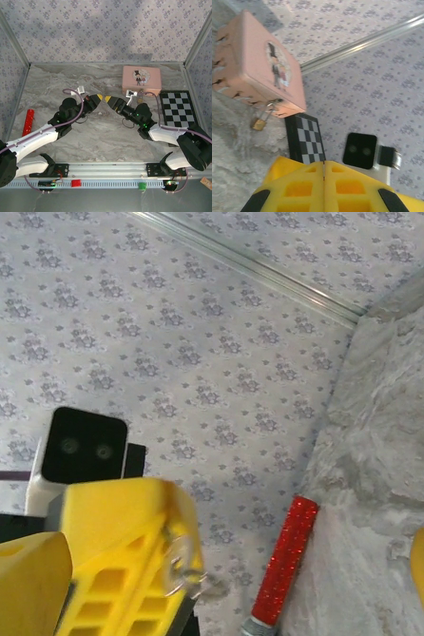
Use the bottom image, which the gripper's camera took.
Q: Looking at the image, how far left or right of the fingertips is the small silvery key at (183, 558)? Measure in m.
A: Probably 0.018 metres to the left.
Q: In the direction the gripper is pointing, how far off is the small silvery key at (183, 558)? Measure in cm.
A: 1.9 centimetres more.
